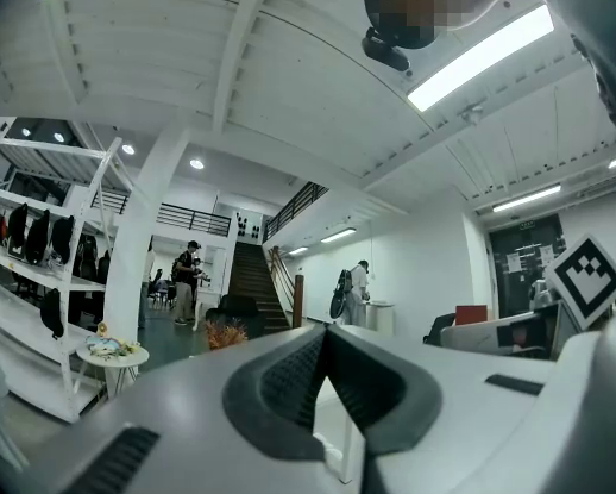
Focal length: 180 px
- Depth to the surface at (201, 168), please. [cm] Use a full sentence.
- In this image, the depth of the surface at (201, 168) is roughly 553.8 cm.
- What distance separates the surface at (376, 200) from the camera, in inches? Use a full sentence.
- The depth of the surface at (376, 200) is 99.1 in.
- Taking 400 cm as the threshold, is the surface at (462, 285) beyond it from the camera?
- No.
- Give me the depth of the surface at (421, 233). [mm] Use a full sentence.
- In camera coordinates, the surface at (421, 233) has a depth of 2646 mm.
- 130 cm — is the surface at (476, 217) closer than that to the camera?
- No.
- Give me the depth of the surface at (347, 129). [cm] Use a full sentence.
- The camera sees the surface at (347, 129) at a depth of 160.0 cm.
